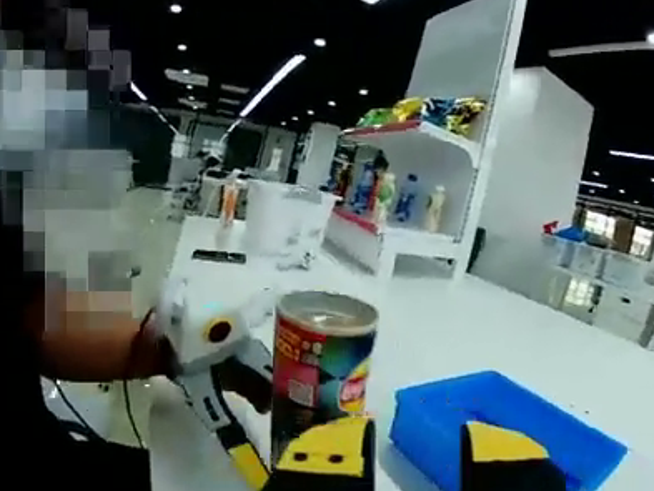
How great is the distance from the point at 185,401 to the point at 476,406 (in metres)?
0.389

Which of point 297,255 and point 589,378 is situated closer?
point 589,378

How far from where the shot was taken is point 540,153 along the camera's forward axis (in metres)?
2.648

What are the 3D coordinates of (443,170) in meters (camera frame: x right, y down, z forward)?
(0.462, -0.308, 1.348)

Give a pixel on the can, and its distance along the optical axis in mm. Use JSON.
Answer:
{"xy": [327, 371], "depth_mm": 195}

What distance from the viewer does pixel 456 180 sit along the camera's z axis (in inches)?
50.73

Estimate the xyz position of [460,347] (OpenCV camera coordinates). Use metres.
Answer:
(0.268, 0.213, 0.669)

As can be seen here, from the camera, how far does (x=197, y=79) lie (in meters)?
5.918

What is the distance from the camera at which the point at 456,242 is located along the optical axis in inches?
49.80

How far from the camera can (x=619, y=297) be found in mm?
1738

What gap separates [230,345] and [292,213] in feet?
2.964

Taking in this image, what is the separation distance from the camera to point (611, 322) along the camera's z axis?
1.763m

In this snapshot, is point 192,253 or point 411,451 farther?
point 192,253

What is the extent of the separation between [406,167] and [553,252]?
1.725 meters

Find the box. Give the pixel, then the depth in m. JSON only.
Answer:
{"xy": [543, 421], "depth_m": 0.328}

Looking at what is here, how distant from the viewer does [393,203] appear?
1.557 m

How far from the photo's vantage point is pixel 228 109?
623.1cm

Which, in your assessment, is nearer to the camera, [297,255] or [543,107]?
[297,255]

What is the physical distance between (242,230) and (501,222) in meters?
2.178
